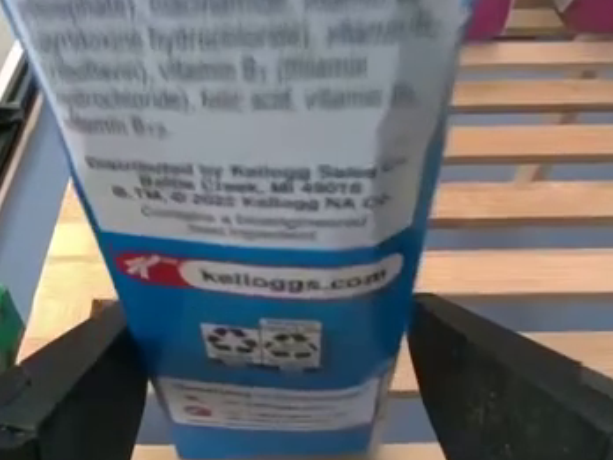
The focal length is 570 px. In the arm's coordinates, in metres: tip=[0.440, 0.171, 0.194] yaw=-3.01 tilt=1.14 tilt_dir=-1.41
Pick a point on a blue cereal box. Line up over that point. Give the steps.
Blue cereal box: pixel (238, 23)
Going straight down, the gripper lands at: (283, 391)
Gap right in the picture ≈ -0.005 m
Gap up in the picture ≈ -0.016 m, ignoring height (the point only appears above the landing spot because of the viewpoint)
Picture right, in the arm's axes = (cos(yaw), sin(yaw)) = (cos(-3.01), sin(-3.01)) = (-0.991, -0.131)
Picture up, in the arm's axes = (-sin(yaw), cos(yaw)) = (0.131, -0.991)
Move = gap right * picture right + gap up * picture up = -0.005 * (-0.991, -0.131) + (-0.016) * (0.131, -0.991) = (0.003, 0.017) m
Target = tip + move = (0.440, 0.171) + (0.003, 0.017) = (0.443, 0.188) m
Distance to move = sqrt(0.003^2 + 0.017^2) = 0.017 m
Lined up before moving (within 0.02 m)? 0.017 < 0.02, so yes
